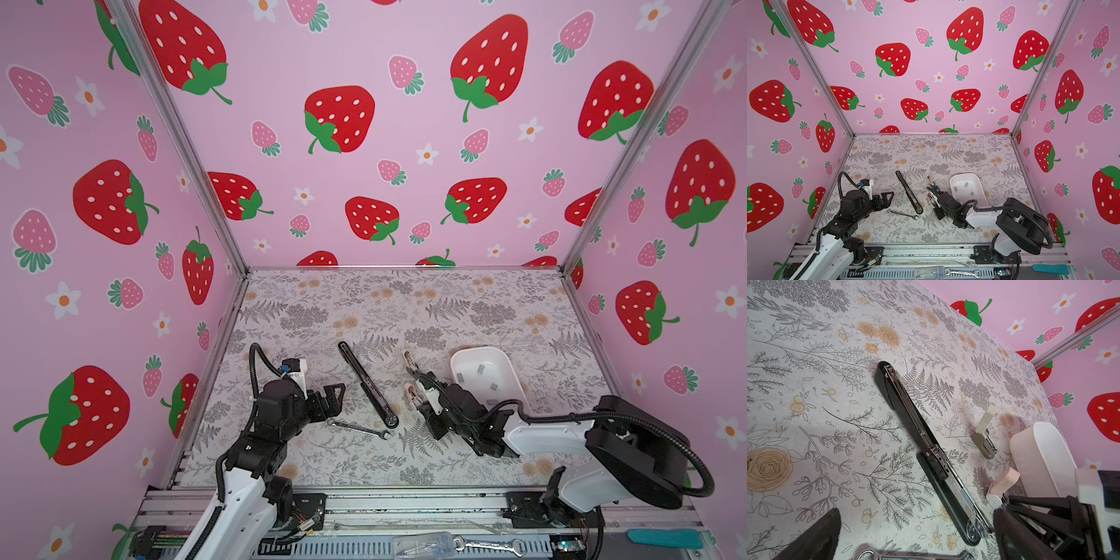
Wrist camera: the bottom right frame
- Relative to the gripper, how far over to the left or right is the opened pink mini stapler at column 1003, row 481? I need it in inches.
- From here, 5.4 inches to the right.
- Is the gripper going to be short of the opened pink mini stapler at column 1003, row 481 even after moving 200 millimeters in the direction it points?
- Nope.
